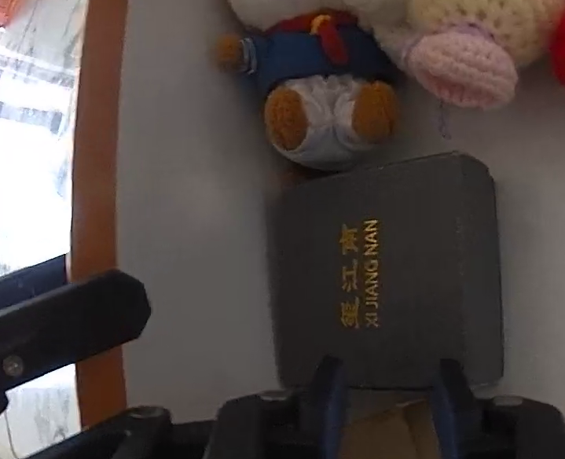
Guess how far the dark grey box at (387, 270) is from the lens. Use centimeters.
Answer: That's 18.2 cm.
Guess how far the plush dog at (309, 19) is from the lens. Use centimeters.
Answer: That's 20.9 cm.
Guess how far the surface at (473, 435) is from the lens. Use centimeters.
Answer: That's 8.9 cm.
